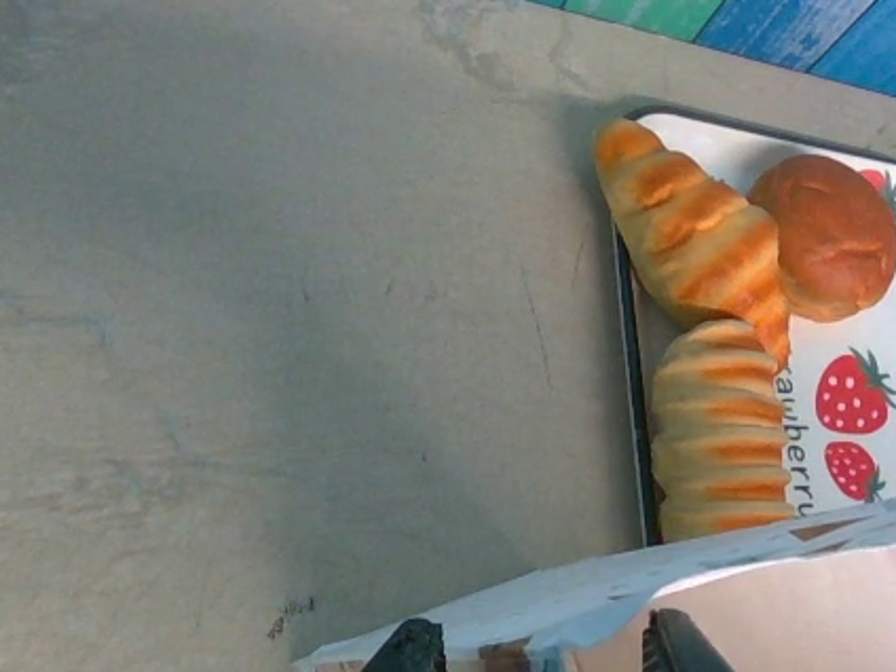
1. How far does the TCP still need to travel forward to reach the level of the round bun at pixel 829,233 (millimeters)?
~353 millimeters
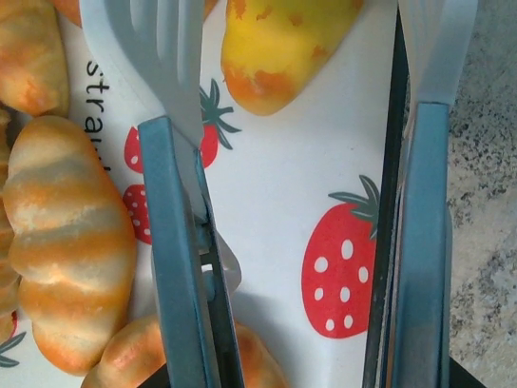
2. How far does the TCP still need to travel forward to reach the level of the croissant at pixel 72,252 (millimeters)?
~74 millimeters
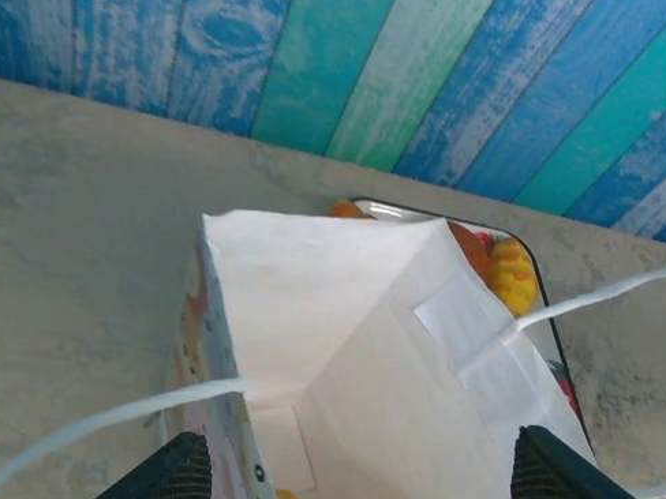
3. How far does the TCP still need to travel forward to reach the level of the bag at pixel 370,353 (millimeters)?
~196 millimeters
